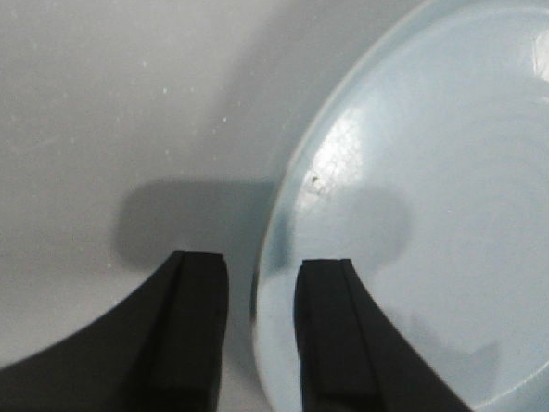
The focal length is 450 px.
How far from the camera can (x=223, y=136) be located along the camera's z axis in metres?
0.118

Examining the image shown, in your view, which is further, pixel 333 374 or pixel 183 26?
pixel 183 26

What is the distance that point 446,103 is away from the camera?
13.4 cm

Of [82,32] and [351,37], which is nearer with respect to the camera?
[82,32]

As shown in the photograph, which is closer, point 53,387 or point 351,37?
point 53,387

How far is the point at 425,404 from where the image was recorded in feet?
0.230

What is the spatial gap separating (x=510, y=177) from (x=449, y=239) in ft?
0.094

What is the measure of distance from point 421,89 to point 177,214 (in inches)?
3.03

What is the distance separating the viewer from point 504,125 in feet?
0.470

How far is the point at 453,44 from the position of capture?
127 millimetres

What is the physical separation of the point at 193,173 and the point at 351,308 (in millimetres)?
53

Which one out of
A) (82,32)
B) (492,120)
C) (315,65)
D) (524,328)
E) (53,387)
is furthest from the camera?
(524,328)

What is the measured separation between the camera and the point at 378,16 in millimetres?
120

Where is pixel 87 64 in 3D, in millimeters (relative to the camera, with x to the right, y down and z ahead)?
(-42, -32, 101)

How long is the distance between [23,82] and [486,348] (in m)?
0.176

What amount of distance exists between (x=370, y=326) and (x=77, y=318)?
3.11 inches

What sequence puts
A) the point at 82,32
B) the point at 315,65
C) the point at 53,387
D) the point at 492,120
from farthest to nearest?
the point at 492,120 > the point at 315,65 > the point at 82,32 > the point at 53,387

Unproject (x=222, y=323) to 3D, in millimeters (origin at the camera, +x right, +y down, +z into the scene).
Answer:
(-11, 25, 99)

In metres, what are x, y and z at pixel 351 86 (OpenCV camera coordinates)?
(0.021, -0.032, 0.122)

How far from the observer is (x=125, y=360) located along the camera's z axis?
0.233 ft

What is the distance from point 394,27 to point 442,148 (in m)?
0.040

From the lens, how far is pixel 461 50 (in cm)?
12.9

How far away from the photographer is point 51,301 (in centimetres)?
11.9
